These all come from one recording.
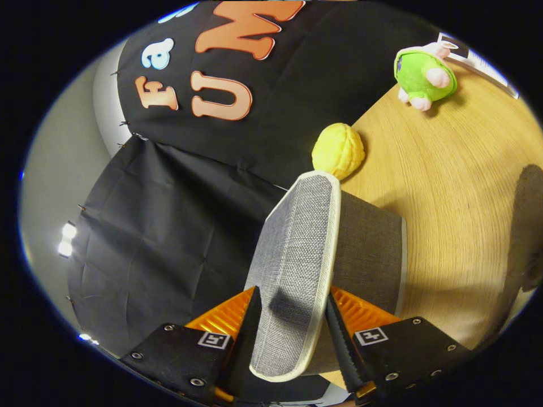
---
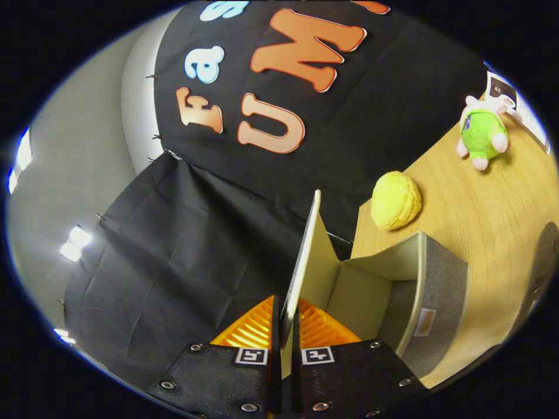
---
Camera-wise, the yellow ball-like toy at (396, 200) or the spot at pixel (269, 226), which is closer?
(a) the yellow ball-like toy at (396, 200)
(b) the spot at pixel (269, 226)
a
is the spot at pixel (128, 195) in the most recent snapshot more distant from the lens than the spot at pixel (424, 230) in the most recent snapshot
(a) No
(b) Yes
b
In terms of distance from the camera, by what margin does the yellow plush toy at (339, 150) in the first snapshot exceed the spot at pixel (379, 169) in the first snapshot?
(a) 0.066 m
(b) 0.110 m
a
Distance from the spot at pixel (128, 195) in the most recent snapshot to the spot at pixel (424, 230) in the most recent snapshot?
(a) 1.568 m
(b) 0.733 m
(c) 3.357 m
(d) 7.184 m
a
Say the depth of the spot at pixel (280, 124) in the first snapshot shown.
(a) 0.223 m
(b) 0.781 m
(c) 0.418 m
b
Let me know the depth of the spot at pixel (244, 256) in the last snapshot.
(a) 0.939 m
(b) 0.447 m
a
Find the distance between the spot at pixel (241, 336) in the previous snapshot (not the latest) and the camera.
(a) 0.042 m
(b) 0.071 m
b
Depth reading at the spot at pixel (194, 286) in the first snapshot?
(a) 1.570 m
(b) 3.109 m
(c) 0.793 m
c
